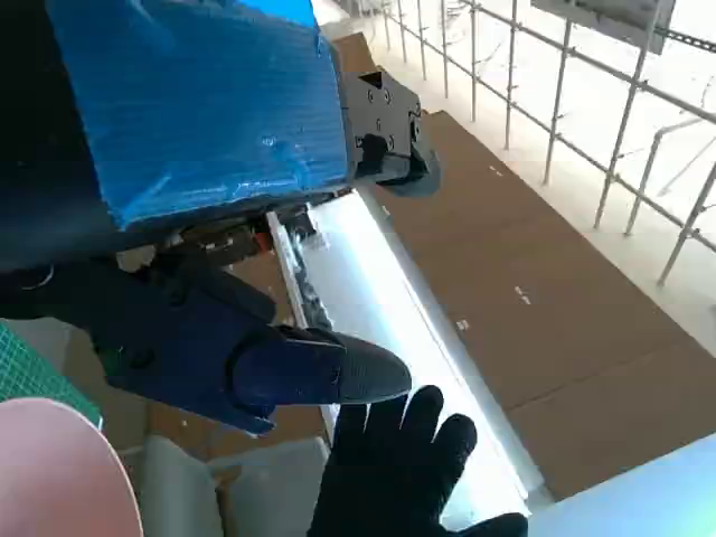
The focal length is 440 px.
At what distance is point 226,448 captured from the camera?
1.873m

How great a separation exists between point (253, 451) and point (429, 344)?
1205 millimetres

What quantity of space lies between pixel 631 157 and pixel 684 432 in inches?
75.49

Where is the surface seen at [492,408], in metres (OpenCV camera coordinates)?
(0.669, 0.677, 2.149)

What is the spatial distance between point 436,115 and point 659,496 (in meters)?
3.458

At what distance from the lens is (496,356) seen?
7.458 ft

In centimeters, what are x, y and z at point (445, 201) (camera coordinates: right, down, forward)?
(63.0, -49.0, 310.4)

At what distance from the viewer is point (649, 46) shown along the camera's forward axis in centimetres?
269.9

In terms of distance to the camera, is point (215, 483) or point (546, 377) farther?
point (546, 377)

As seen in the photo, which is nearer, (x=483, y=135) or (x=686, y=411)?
(x=686, y=411)

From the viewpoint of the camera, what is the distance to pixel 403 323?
8.814 feet

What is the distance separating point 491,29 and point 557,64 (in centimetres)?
81.2

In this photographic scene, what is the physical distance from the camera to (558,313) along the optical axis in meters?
2.349

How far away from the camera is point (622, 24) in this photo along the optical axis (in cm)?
278.1

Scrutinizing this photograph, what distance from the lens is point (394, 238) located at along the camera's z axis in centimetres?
306.4

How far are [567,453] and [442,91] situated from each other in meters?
3.544

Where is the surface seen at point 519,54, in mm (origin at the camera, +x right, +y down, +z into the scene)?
(1377, -1833, 3677)

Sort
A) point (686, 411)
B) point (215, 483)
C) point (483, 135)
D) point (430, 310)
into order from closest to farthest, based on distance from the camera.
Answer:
point (215, 483)
point (686, 411)
point (430, 310)
point (483, 135)

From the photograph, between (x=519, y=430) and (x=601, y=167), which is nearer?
(x=519, y=430)

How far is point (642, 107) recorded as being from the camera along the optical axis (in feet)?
9.430

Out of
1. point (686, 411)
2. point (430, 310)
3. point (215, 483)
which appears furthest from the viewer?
point (430, 310)

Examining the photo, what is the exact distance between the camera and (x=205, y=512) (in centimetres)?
137.5

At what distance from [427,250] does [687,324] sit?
148.0cm
